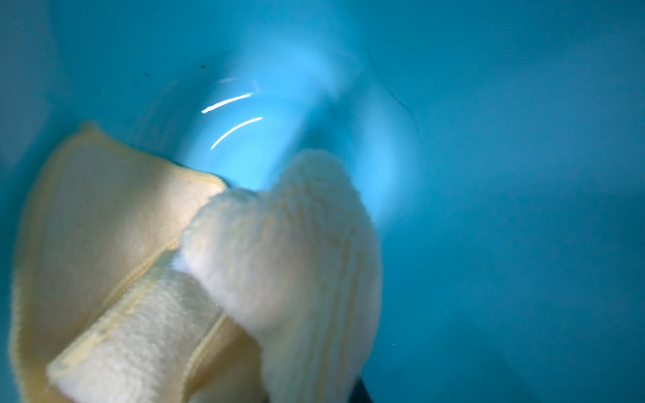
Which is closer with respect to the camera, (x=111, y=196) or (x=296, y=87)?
(x=111, y=196)

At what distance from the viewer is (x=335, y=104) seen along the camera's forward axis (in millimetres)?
133

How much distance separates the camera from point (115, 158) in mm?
106

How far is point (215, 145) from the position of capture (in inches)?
5.18

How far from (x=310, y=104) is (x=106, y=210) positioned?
11.1 centimetres

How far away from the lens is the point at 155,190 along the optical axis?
116 millimetres

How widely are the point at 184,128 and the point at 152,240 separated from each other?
56 millimetres

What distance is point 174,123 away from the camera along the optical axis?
0.118 meters

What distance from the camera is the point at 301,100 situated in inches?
5.19

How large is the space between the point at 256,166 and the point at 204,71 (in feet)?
0.173

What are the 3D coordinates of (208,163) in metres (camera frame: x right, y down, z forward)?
(-0.064, -0.019, 0.134)

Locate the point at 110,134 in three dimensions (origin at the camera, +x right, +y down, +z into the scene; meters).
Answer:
(-0.094, -0.027, 0.103)

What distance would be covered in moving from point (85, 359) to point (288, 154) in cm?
11.7

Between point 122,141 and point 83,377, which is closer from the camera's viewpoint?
point 83,377

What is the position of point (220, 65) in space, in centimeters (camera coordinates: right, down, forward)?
(-4.7, -6.1, 11.1)

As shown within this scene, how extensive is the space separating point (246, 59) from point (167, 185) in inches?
2.89

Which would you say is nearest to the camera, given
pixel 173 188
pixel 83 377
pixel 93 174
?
pixel 83 377

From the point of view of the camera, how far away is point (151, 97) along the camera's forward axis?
0.350 ft

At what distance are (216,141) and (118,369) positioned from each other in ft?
0.330

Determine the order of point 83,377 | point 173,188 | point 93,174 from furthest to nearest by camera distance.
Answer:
point 173,188
point 93,174
point 83,377

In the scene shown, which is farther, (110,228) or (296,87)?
(296,87)

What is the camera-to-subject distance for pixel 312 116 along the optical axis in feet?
0.449

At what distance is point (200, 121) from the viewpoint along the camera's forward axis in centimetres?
12.3
